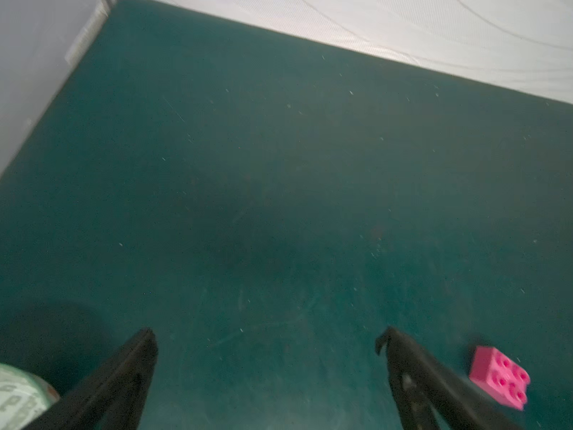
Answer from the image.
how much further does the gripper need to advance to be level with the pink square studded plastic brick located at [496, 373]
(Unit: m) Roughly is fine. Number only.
0.07
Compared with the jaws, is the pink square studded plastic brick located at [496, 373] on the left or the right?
right
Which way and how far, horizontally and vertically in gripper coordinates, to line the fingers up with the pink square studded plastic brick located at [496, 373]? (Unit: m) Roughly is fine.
right by 0.20; down by 0.13
